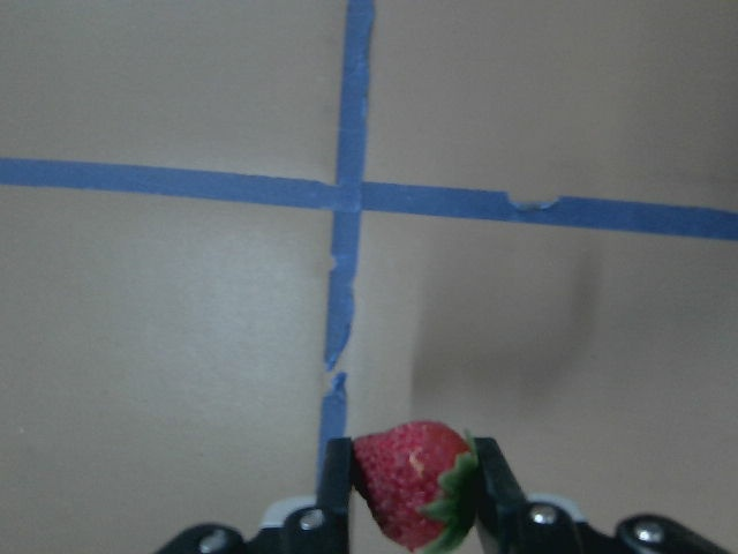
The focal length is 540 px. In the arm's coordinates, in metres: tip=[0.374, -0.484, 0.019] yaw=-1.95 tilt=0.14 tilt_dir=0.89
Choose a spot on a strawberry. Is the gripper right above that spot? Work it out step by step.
Strawberry: at (416, 468)
Spot straight below the gripper: (411, 471)
Offset right in the picture: about 0.004 m
Offset up in the picture: about 0.014 m
Picture right, in the arm's axes = (cos(yaw), sin(yaw)) = (cos(-1.95), sin(-1.95)) = (-0.370, -0.929)
Picture up, in the arm's axes = (-sin(yaw), cos(yaw)) = (0.929, -0.370)
Move = offset right * picture right + offset up * picture up = 0.004 * (-0.370, -0.929) + 0.014 * (0.929, -0.370) = (0.012, -0.009) m
Target = tip + move = (0.374, -0.484) + (0.012, -0.009) = (0.386, -0.493) m
Length of the move = sqrt(0.012^2 + (-0.009)^2) = 0.015 m
Lined up (within 0.02 m)? 0.015 < 0.02, so yes
